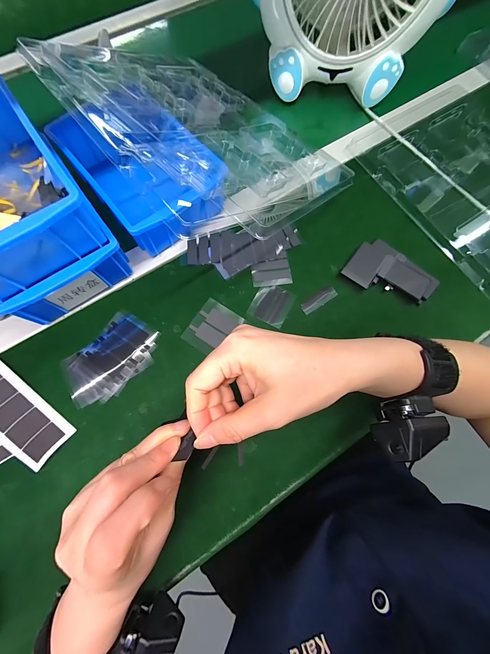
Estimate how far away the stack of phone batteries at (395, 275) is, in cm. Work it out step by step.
Opposite edges: (355, 252), (425, 300)
Actual size: about 10.9 cm
Size in pixels = sqrt((425 - 355)^2 + (300 - 252)^2) = 85 px
Focal length: about 250 px
Distance from the camera = focal length * actual size / size in pixels = 250 * 10.9 / 85 = 32.1 cm
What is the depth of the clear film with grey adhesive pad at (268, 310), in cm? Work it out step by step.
Opposite edges: (280, 287), (262, 322)
Actual size: about 4.8 cm
Size in pixels = sqrt((280 - 262)^2 + (322 - 287)^2) = 39 px
Distance from the camera = focal length * actual size / size in pixels = 250 * 4.8 / 39 = 30.8 cm
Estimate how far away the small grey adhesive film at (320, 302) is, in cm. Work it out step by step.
Opposite edges: (302, 311), (335, 289)
Actual size: about 4.9 cm
Size in pixels = sqrt((335 - 302)^2 + (311 - 289)^2) = 40 px
Distance from the camera = focal length * actual size / size in pixels = 250 * 4.9 / 40 = 30.6 cm
